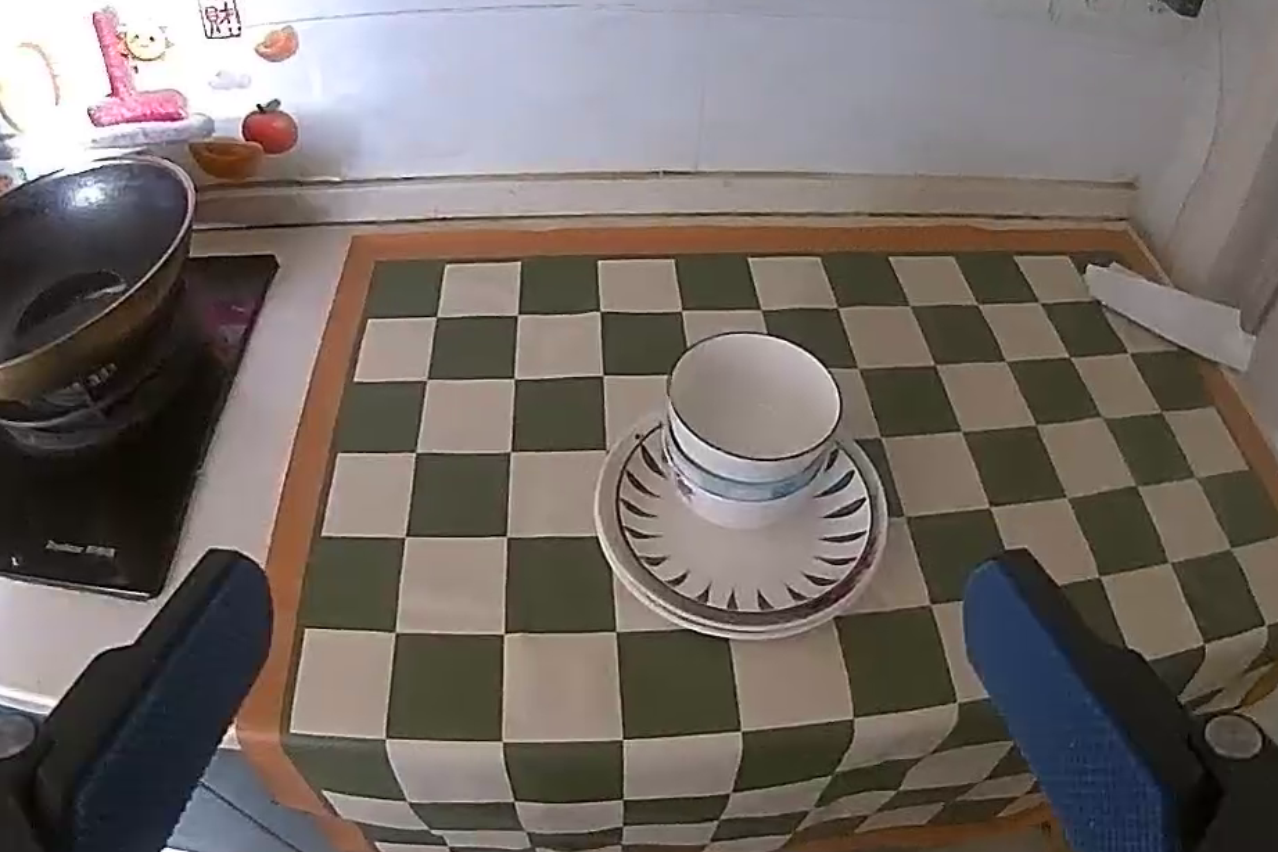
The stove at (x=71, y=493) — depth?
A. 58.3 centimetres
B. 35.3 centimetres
A
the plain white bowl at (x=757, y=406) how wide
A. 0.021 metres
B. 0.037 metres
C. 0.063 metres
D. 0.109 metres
D
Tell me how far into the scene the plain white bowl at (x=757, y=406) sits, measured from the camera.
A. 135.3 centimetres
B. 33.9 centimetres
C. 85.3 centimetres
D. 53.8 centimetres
D
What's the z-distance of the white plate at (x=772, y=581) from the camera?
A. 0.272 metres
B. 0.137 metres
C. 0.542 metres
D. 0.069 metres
C
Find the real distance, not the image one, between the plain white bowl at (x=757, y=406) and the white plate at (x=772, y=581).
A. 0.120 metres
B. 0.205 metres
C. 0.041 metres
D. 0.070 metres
A
